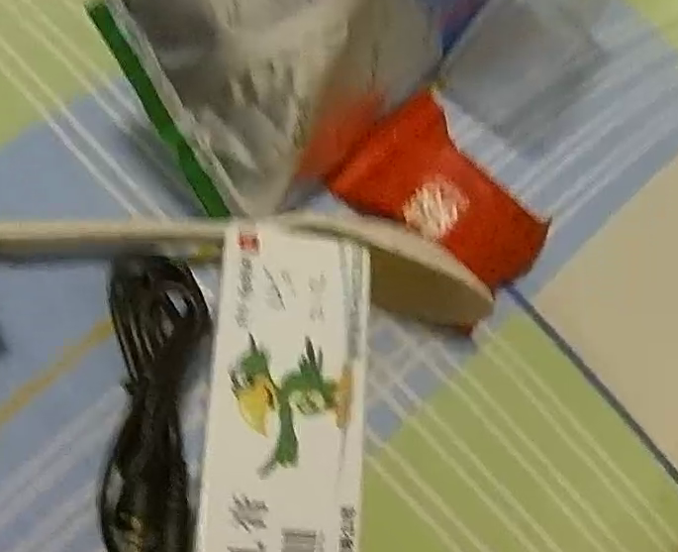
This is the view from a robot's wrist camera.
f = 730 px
Work out whether pixel (355,9) or pixel (582,113) is the more distant one. Answer: pixel (582,113)
Work out whether pixel (225,476) or pixel (48,346) is the more distant one. Answer: pixel (48,346)
distance from camera to pixel (497,504)? Answer: 19.6 centimetres
is pixel (523,463) further away than 8.7 centimetres from cam Answer: yes
I'd like the distance from the camera to pixel (13,359). Answer: 17.7 centimetres
How distant is pixel (497,504) from pixel (48,346)? Answer: 12.9 centimetres
